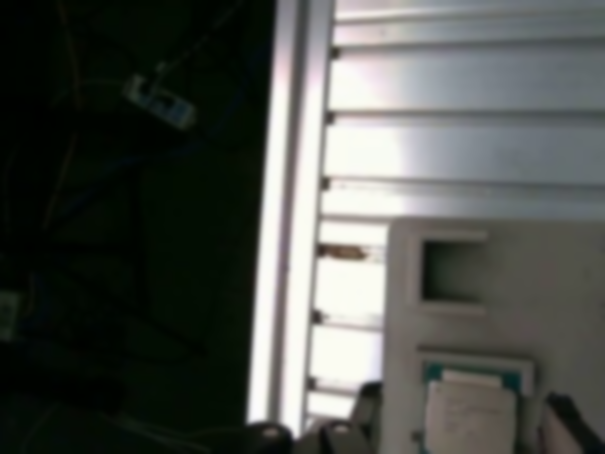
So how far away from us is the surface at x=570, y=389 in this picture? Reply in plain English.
It's roughly 20.7 cm from the lens.
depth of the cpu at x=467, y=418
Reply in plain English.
That's 21.4 cm.
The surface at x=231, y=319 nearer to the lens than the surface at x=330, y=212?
No.
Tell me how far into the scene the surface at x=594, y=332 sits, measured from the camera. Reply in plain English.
Somewhere near 20.6 cm.
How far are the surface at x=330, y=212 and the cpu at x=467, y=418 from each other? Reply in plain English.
It's about 13.2 cm.
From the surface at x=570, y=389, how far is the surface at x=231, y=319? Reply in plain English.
Estimated: 89.2 cm.
